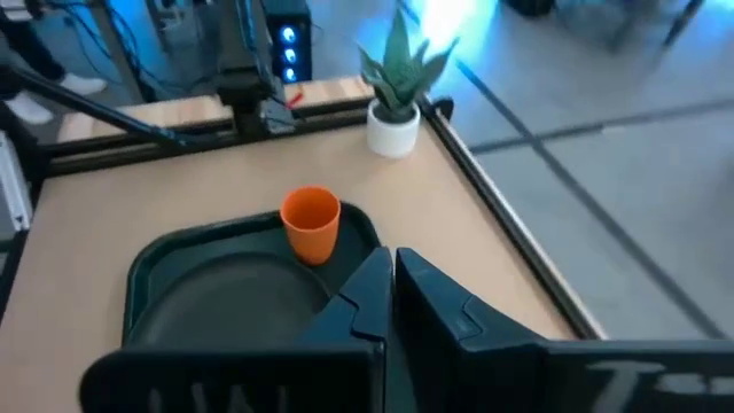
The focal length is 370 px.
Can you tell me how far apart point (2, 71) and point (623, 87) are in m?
3.345

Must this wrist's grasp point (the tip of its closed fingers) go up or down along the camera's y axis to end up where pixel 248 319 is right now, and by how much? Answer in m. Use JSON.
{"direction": "down", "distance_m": 0.144}

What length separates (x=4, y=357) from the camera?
53.1 cm

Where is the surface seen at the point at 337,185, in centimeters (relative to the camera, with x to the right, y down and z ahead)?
(-6.0, -4.6, 77.8)

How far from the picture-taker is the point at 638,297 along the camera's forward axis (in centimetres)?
157.3

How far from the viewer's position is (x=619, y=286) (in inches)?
63.18

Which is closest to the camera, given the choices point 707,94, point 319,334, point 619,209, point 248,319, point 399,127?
point 319,334

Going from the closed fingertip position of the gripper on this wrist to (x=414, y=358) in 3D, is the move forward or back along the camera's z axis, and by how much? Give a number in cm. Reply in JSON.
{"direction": "back", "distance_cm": 2.4}

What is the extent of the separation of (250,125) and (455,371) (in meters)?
0.844

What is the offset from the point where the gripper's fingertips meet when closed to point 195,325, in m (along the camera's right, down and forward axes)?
(-0.255, 0.151, 0.417)

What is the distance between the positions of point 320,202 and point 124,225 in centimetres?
41.1

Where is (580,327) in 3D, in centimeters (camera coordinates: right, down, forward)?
(28.8, 16.2, 49.2)

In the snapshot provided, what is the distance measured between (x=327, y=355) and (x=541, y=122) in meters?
2.660

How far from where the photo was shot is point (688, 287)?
5.346ft

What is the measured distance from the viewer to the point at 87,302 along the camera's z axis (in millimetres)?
591

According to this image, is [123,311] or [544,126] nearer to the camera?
[123,311]

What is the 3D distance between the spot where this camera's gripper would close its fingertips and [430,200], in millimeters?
656

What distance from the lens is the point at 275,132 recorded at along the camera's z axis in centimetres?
86.2

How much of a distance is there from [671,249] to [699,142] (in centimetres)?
104.1

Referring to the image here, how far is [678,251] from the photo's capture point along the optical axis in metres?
1.753

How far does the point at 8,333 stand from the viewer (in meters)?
0.555

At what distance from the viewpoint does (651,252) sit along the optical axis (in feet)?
5.690

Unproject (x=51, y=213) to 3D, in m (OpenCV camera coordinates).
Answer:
(-0.623, 0.014, 0.721)

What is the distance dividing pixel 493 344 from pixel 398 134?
2.485 ft

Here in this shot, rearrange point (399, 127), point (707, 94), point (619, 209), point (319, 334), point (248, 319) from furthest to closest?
1. point (707, 94)
2. point (619, 209)
3. point (399, 127)
4. point (248, 319)
5. point (319, 334)

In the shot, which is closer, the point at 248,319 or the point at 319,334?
the point at 319,334

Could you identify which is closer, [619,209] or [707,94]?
[619,209]
